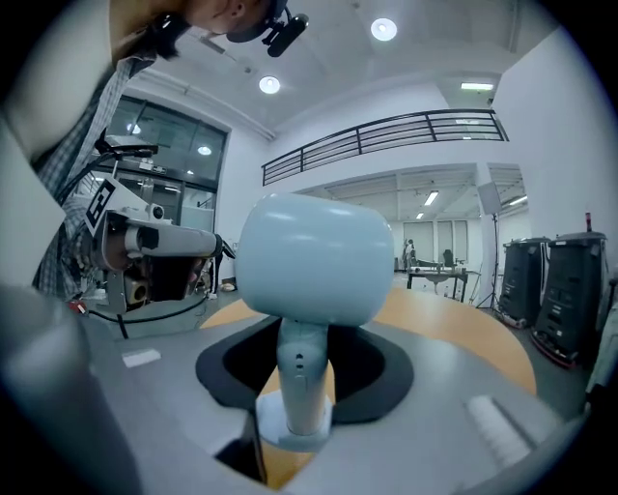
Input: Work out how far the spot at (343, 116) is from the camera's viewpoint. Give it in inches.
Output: 100.2 in.
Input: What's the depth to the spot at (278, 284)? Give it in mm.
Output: 89 mm.
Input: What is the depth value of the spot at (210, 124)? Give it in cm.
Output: 270.1 cm.
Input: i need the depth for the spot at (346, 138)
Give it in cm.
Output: 245.9 cm.
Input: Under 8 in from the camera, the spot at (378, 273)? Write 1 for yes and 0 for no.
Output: 1
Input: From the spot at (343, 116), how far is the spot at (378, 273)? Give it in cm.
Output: 380.1 cm.
